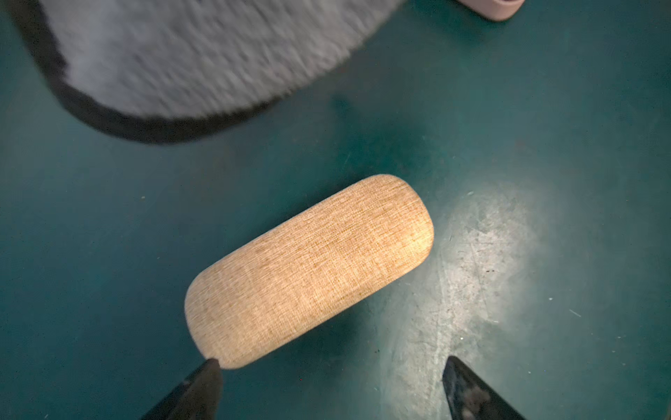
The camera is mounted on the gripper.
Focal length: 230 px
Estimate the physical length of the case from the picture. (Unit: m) 0.150
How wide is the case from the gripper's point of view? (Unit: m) 0.059
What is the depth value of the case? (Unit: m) 0.132
